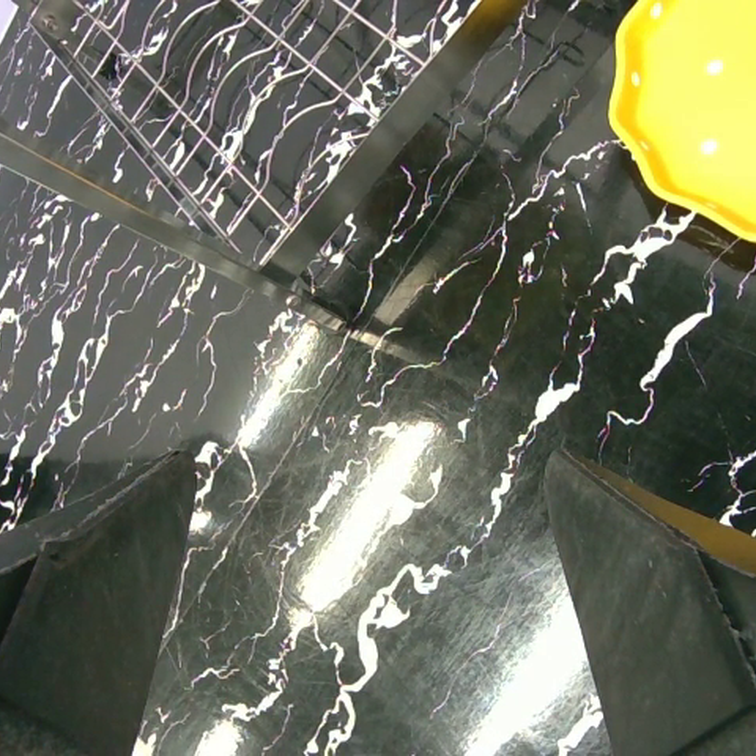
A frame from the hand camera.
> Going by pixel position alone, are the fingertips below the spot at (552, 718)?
No.
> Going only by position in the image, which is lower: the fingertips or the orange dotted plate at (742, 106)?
The fingertips.
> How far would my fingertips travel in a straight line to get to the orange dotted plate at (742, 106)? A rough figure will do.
29 cm.
